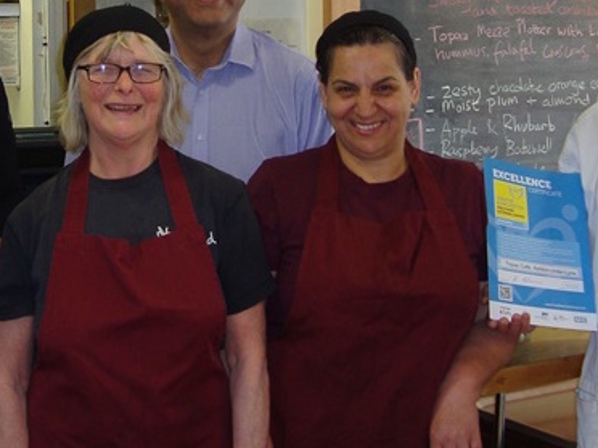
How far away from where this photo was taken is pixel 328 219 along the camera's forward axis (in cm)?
206

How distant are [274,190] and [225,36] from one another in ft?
1.68

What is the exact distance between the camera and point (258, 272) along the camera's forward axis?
1995mm

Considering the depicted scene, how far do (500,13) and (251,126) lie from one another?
166 centimetres

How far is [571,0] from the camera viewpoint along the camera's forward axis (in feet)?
13.4

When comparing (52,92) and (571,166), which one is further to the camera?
(52,92)

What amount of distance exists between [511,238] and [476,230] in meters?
0.07

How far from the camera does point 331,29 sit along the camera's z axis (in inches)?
84.1

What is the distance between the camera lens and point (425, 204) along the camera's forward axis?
2092mm

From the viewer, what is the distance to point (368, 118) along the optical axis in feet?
6.75

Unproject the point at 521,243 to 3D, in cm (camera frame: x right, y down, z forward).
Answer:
(36, 3, 206)

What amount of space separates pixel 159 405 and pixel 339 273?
14.1 inches

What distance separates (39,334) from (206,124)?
2.37ft

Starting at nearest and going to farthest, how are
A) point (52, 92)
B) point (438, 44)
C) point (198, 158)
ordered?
point (198, 158) < point (438, 44) < point (52, 92)

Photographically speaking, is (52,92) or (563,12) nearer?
(563,12)

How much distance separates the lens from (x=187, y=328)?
1.92 m

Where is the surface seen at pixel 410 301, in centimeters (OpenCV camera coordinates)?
(18, 12, 204)

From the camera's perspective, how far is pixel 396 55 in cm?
209

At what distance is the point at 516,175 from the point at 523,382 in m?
0.46

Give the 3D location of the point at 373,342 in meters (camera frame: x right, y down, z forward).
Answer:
(0.12, 0.19, 2.04)

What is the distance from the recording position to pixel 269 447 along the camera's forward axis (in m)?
2.06

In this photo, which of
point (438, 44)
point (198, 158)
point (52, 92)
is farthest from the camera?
point (52, 92)

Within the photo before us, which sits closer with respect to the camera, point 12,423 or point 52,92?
point 12,423
